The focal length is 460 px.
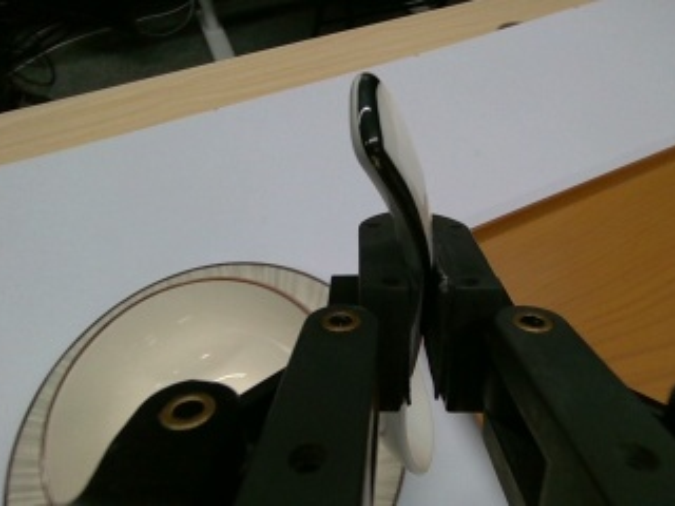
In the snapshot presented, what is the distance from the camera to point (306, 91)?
1.301ft

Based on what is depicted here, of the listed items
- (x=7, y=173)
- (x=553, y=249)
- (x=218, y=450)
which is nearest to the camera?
(x=218, y=450)

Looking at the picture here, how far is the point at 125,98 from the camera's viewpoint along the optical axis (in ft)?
1.433

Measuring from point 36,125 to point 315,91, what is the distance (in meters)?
0.246

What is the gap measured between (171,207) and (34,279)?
0.307ft

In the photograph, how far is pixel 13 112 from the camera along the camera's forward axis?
0.435 m

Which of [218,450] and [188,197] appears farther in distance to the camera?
[188,197]

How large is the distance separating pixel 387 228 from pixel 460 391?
4.4 centimetres

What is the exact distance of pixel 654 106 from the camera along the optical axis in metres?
0.378

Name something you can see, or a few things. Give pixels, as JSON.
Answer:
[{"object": "white ceramic spoon", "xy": [393, 159]}]

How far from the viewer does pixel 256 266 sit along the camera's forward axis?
0.845ft

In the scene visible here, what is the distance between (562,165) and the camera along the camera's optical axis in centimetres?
34.0

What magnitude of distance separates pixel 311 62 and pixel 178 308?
32.8 cm

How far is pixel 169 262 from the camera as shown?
30.3 centimetres

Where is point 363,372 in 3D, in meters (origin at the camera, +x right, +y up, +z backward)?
(0.004, -0.017, -0.064)

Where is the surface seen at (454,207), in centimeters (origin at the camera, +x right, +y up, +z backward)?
(8.4, 3.2, -31.9)

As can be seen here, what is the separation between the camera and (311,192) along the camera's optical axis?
0.328 metres

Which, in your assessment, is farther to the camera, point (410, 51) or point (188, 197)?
point (410, 51)
